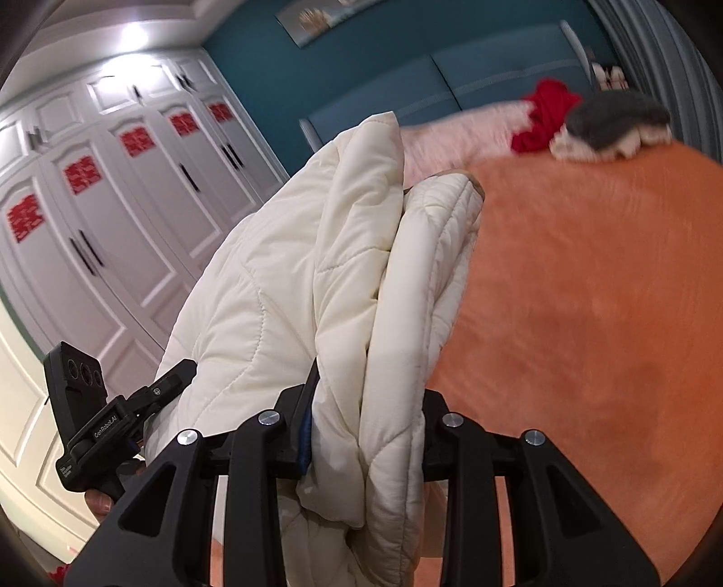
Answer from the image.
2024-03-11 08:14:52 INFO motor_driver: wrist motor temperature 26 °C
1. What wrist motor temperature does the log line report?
26 °C
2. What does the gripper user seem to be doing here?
Handling or folding a white padded item
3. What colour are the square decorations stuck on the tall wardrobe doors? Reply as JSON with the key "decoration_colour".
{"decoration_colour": "red"}
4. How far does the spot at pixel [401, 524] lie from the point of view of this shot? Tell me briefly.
Around 6.5 cm.
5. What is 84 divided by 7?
12
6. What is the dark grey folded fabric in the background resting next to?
A bright red piece of fabric
